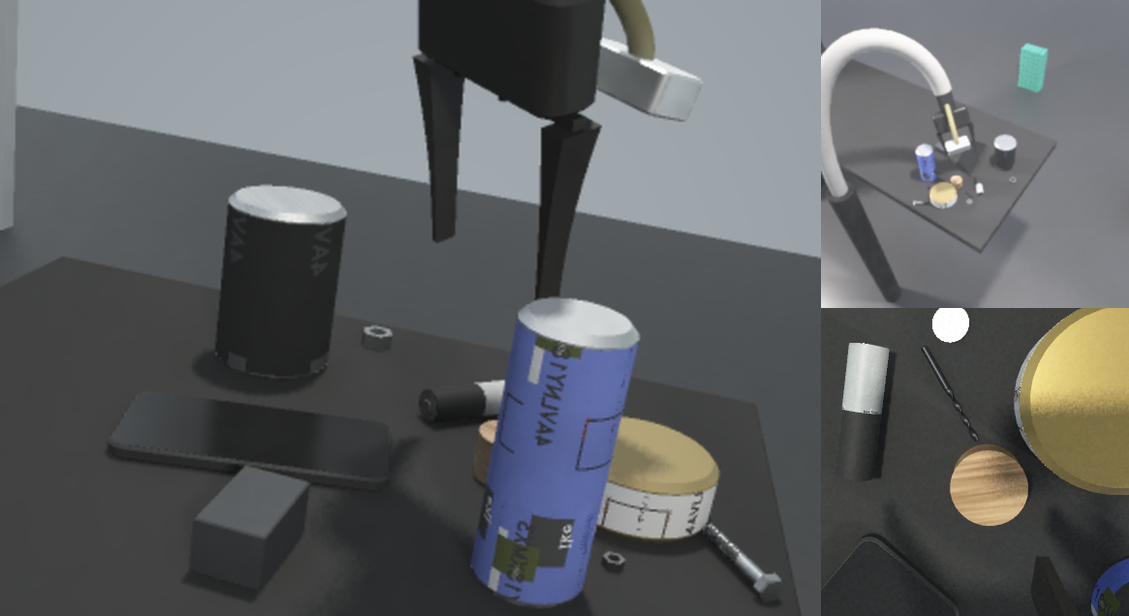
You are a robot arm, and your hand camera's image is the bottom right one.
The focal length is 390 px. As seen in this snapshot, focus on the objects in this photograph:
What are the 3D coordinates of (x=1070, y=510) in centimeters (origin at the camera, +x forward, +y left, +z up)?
(21.7, -5.0, -2.5)

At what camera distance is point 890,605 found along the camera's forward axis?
21.8cm

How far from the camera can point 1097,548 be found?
22.0cm

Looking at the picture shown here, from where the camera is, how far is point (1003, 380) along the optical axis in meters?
0.205

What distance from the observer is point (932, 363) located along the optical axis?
0.658ft

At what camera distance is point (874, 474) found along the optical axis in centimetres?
21.4

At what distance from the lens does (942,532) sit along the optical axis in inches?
8.63

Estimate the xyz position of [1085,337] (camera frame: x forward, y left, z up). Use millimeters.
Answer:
(168, -46, 52)

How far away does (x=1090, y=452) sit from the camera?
0.176 meters

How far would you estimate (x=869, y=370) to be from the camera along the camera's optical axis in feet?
0.607

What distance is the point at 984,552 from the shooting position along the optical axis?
221 millimetres
